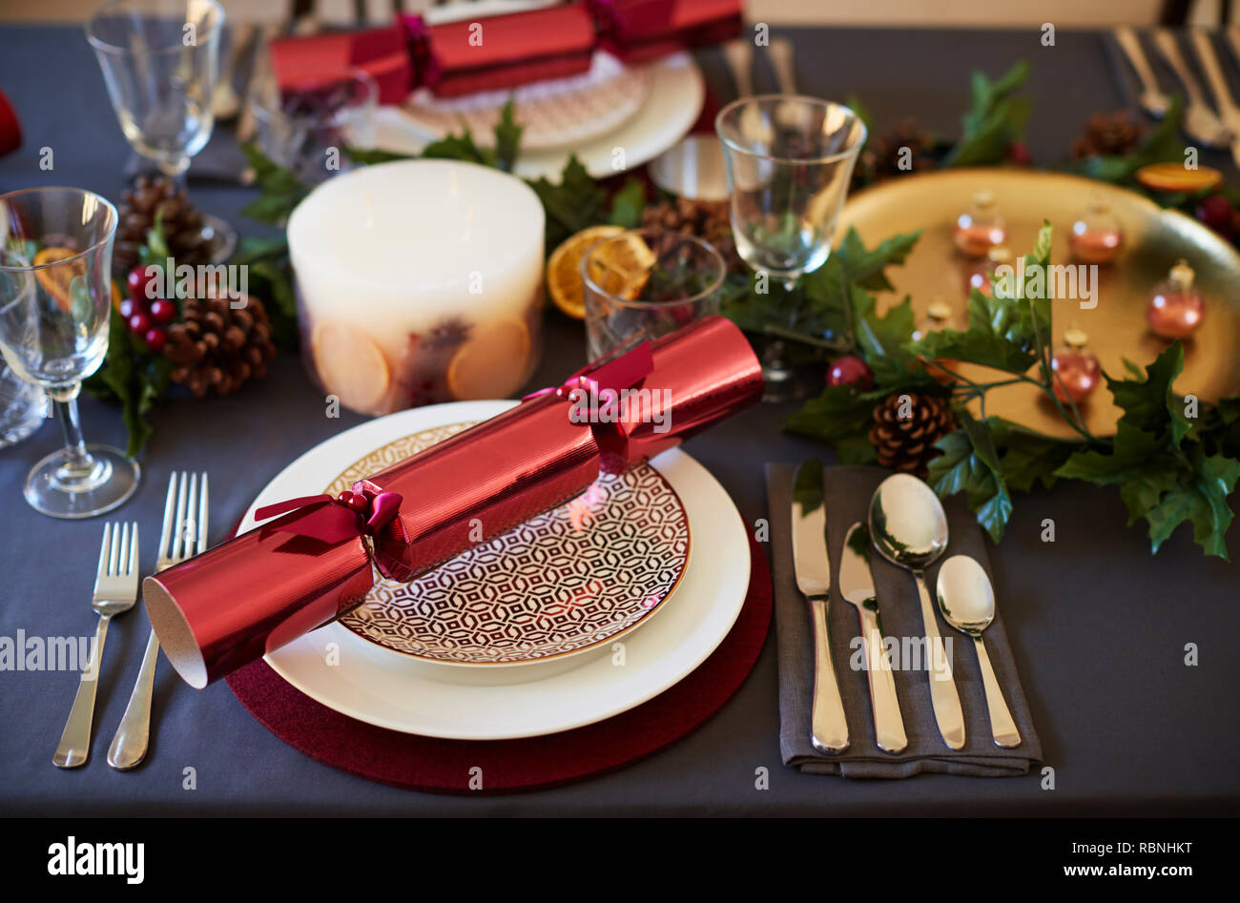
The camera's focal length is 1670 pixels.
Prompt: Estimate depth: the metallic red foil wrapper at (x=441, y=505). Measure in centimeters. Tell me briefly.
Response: The metallic red foil wrapper at (x=441, y=505) is at a depth of 86.5 cm.

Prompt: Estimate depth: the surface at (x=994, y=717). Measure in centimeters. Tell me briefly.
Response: The surface at (x=994, y=717) is at a depth of 83.6 cm.

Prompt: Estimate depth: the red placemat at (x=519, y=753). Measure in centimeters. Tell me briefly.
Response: The red placemat at (x=519, y=753) is at a depth of 82.0 cm.

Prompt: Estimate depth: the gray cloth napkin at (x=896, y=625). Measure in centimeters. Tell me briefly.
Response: The gray cloth napkin at (x=896, y=625) is at a depth of 88.5 cm.

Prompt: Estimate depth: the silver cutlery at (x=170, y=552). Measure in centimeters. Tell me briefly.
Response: The silver cutlery at (x=170, y=552) is at a depth of 92.1 cm.

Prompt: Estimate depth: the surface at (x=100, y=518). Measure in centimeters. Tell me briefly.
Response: The surface at (x=100, y=518) is at a depth of 94.6 cm.

